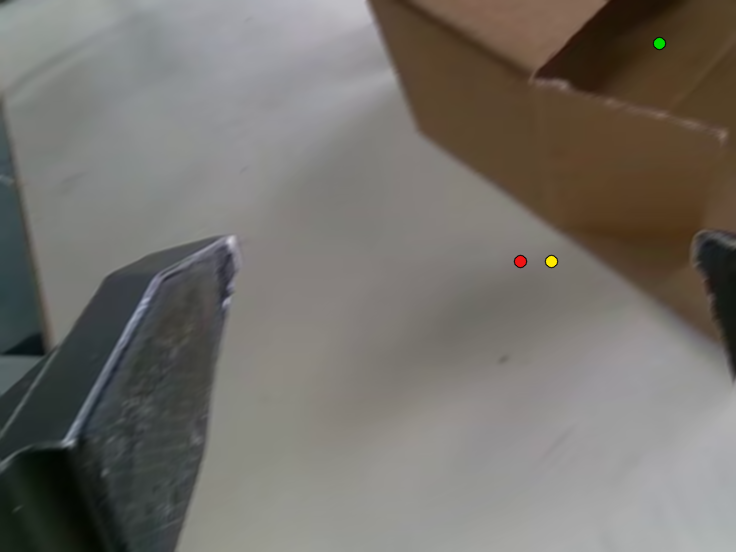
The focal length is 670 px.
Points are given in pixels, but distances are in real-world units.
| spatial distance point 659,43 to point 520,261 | 83 mm |
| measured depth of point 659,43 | 188 mm |
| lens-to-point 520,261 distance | 172 mm |
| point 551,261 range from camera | 169 mm |
